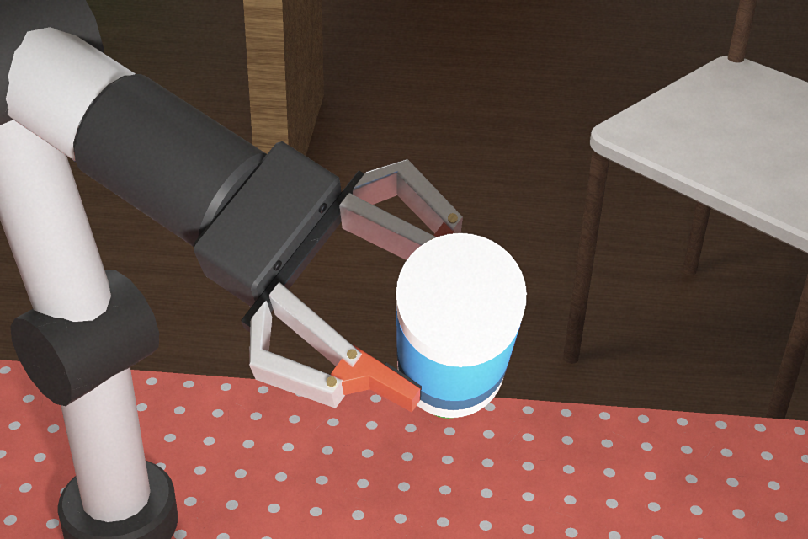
Can you tell how far the bottle is from the camera?
A. 21.9 cm B. 43.4 cm
B.
how wide would u say the bottle is
A. 4.8 cm B. 14.7 cm C. 8.4 cm
A.
